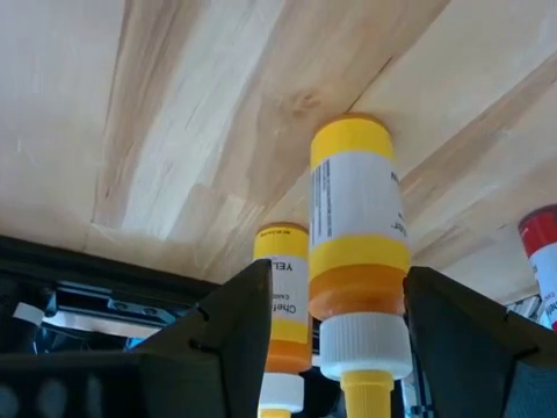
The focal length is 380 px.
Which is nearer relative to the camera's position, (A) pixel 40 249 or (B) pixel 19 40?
(B) pixel 19 40

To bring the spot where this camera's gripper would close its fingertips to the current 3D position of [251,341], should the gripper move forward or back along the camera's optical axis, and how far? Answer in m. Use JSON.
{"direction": "back", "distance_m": 0.031}

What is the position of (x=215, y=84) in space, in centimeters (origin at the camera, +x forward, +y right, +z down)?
(14.3, -2.3, -4.7)

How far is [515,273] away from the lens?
25.4cm

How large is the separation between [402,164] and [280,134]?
58mm

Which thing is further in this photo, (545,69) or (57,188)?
(57,188)

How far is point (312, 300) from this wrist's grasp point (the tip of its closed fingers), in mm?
17

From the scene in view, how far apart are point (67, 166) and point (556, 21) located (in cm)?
20.8

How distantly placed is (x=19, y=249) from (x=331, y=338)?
22.9 cm

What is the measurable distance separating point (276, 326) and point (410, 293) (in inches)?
3.91

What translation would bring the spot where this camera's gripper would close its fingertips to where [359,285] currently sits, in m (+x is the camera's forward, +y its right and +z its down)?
(0.002, 0.005, 0.003)

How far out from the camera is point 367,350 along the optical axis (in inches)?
4.02

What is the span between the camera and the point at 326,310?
0.116 meters

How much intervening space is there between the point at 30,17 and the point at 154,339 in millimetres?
120

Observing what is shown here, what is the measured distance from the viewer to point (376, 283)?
110mm

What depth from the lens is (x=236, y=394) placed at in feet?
0.226

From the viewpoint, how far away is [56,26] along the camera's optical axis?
0.129m

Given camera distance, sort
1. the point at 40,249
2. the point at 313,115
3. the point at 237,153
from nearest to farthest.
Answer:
the point at 313,115 → the point at 237,153 → the point at 40,249

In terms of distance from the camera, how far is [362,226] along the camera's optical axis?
120 millimetres

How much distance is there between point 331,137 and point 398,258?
0.183 feet

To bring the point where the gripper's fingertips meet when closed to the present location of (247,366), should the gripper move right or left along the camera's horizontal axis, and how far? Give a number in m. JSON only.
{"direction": "left", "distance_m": 0.025}

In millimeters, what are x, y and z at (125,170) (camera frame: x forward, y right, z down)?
(189, -74, -19)

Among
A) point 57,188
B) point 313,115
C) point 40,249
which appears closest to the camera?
point 313,115

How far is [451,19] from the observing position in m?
0.115

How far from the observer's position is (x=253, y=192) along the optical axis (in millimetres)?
196

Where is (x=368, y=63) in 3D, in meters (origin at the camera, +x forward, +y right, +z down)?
(0.130, 0.032, -0.051)
